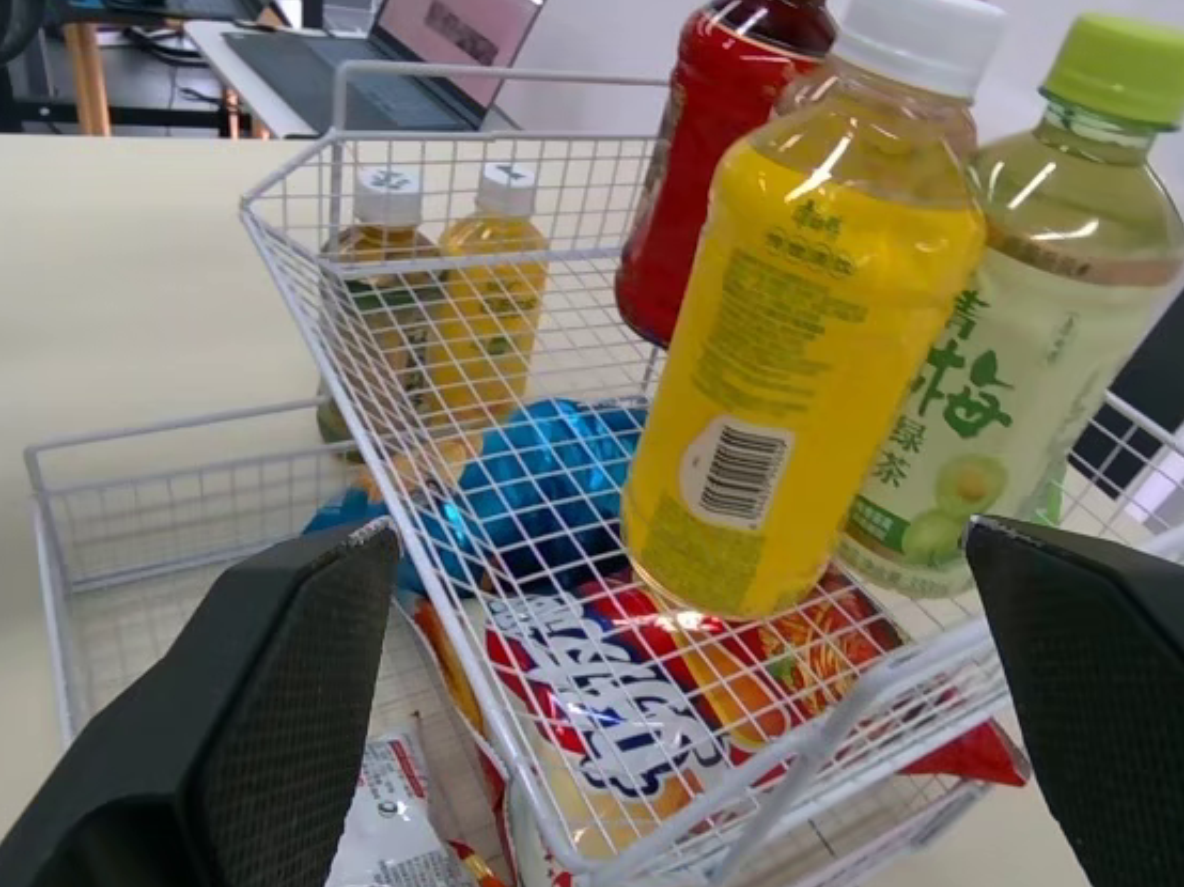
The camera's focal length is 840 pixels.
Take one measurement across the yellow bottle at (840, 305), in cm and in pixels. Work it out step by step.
Physical size ≈ 5.4 cm
Endpoints: (703, 237), (927, 349)
Size in pixels = √((927 - 703)² + (349 - 237)²) = 250 px
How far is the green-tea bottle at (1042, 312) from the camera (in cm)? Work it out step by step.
Physical size ≈ 14.4 cm
Endpoints: (942, 595), (1144, 25)
Size in pixels = √((1144 - 942)² + (595 - 25)²) = 605 px
Depth = focal length × physical size / size in pixels = 840 × 14.4 / 605 = 20.0 cm
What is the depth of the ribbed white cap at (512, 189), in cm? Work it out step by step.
Physical size ≈ 2.6 cm
Endpoints: (480, 187), (535, 191)
Size in pixels = √((535 - 480)² + (191 - 187)²) = 55 px
Depth = focal length × physical size / size in pixels = 840 × 2.6 / 55 = 39.7 cm
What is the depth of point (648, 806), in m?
0.25
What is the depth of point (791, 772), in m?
0.14
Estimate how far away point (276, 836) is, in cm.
6.8
